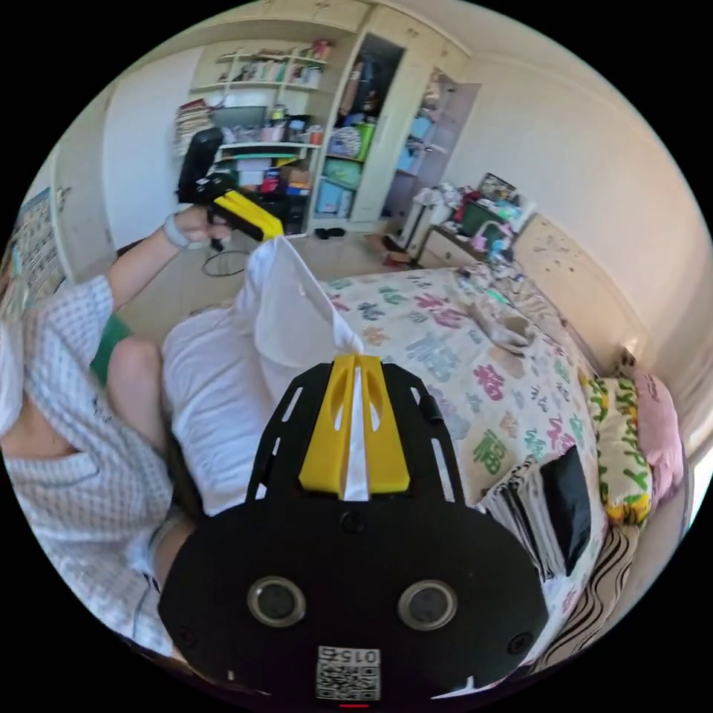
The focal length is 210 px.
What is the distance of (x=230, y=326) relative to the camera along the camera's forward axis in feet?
1.46

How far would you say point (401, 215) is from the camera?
2.24m

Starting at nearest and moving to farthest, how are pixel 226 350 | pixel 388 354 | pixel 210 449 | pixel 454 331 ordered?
pixel 210 449
pixel 226 350
pixel 388 354
pixel 454 331

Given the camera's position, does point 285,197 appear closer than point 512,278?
No

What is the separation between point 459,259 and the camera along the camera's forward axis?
1.40 metres

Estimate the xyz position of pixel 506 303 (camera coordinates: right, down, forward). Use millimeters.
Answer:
(860, -340, 1004)

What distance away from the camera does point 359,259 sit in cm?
175.2

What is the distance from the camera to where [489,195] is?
128.4 cm

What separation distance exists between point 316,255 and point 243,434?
5.500ft

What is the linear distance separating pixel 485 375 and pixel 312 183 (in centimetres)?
198.8

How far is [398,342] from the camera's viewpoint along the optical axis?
55.9cm

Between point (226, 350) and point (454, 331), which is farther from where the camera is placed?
point (454, 331)

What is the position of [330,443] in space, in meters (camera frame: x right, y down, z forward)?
(-0.010, 0.029, 0.071)

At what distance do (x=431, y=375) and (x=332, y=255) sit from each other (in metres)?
1.57

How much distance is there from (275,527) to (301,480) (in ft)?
0.06

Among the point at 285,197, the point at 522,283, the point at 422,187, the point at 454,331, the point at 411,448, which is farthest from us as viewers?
the point at 422,187

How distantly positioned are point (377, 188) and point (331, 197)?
494 millimetres

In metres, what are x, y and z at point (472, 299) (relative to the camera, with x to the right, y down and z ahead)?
(0.537, -0.291, 0.865)

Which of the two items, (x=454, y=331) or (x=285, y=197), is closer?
(x=454, y=331)

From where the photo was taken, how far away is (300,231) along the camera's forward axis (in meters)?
1.75

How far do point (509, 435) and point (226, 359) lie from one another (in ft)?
2.38

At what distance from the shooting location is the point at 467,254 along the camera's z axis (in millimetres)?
1328

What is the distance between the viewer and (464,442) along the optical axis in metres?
0.42
